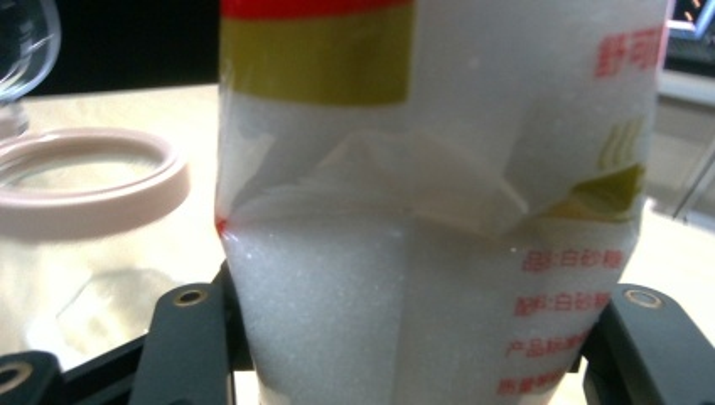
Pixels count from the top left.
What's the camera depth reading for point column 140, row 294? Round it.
8 in.
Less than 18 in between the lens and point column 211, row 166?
Yes.
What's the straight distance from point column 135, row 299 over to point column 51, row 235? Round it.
3 in.
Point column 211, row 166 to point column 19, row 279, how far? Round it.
7 in.
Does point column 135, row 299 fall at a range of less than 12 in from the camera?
Yes.
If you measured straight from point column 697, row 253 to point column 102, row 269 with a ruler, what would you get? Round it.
21 in.
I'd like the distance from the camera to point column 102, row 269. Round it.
9 in.
